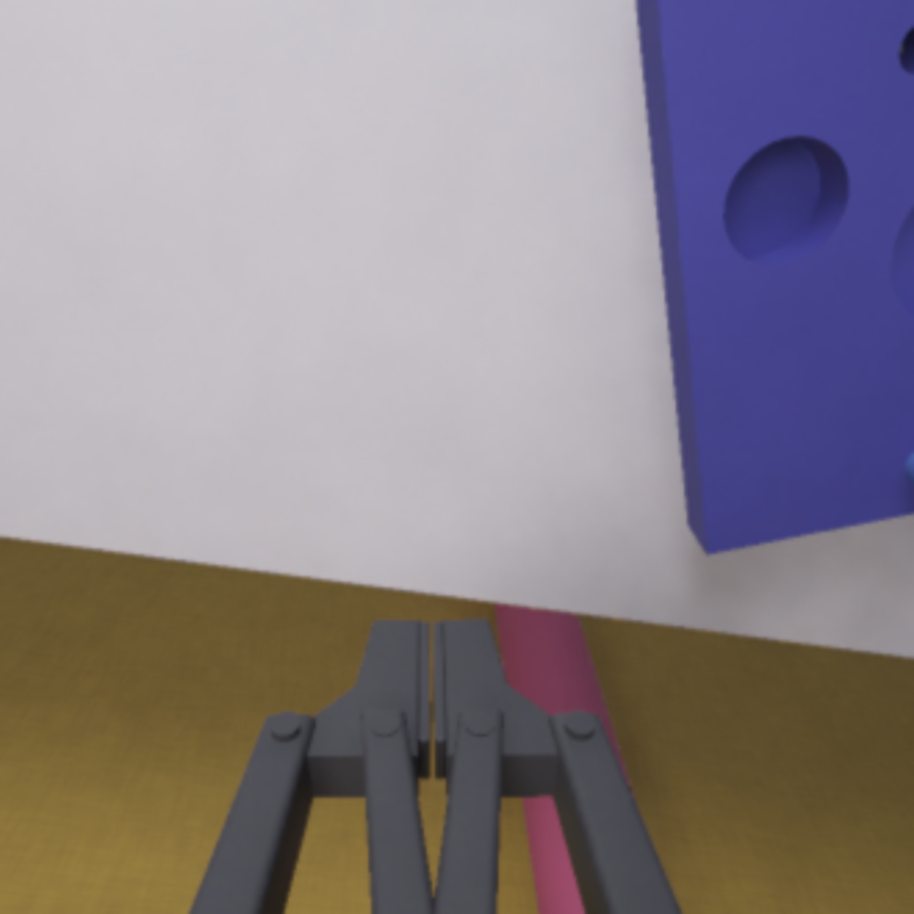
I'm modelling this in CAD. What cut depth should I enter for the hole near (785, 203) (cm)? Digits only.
1.7

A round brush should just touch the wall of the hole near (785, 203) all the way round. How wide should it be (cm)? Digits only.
3.7

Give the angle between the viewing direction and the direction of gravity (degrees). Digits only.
25

